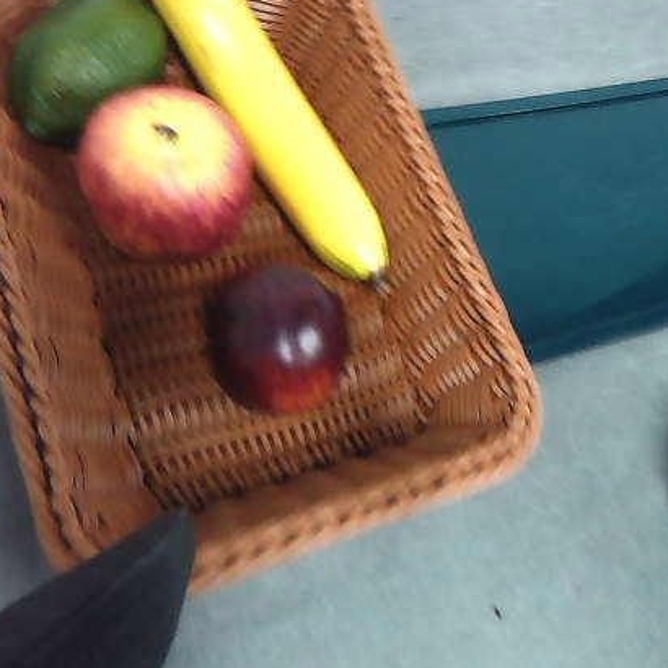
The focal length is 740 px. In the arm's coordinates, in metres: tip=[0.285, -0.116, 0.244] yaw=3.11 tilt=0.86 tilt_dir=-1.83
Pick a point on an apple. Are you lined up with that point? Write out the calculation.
Apple: pixel (165, 167)
Going straight down, the gripper lands at: (312, 648)
Error right in the picture: about -0.079 m
Error up in the picture: about 0.169 m
Picture right, in the arm's axes = (cos(yaw), sin(yaw)) = (cos(3.11), sin(3.11)) = (-1.000, 0.032)
Picture up, in the arm's axes = (-sin(yaw), cos(yaw)) = (-0.032, -1.000)
Move = error right * picture right + error up * picture up = -0.079 * (-1.000, 0.032) + 0.169 * (-0.032, -1.000) = (0.074, -0.172) m
Goal = tip + move = (0.285, -0.116) + (0.074, -0.172) = (0.359, -0.288) m
Length of the move = sqrt(0.074^2 + (-0.172)^2) = 0.187 m
Lined up (within 0.02 m)? 0.187 >= 0.02, so no
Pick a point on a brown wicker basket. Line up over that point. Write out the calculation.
Brown wicker basket: pixel (126, 429)
Going straight down, the gripper lands at: (312, 648)
Error right in the picture: about -0.087 m
Error up in the picture: about 0.082 m
Picture right, in the arm's axes = (cos(yaw), sin(yaw)) = (cos(3.11), sin(3.11)) = (-1.000, 0.032)
Picture up, in the arm's axes = (-sin(yaw), cos(yaw)) = (-0.032, -1.000)
Move = error right * picture right + error up * picture up = -0.087 * (-1.000, 0.032) + 0.082 * (-0.032, -1.000) = (0.084, -0.085) m
Goal = tip + move = (0.285, -0.116) + (0.084, -0.085) = (0.369, -0.201) m
Length of the move = sqrt(0.084^2 + (-0.085)^2) = 0.120 m
Lined up already (within 0.02 m)? 0.120 >= 0.02, so no
